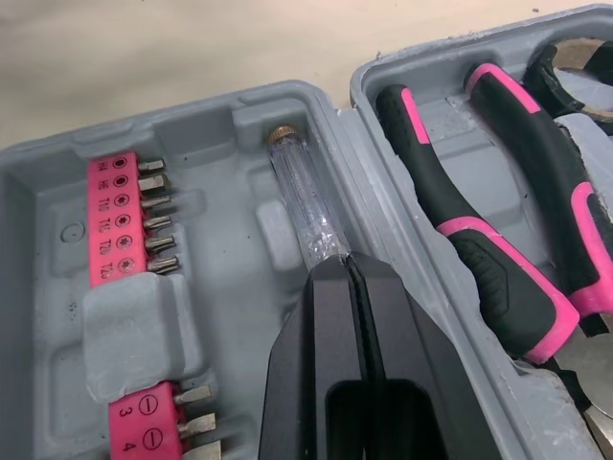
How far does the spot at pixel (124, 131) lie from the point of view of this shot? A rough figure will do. 13 cm
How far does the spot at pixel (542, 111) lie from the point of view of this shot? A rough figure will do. 13 cm
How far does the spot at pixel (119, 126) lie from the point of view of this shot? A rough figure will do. 13 cm
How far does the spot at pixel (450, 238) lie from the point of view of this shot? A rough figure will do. 11 cm
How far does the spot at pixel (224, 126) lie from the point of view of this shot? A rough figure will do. 14 cm
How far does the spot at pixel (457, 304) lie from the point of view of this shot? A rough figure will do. 10 cm
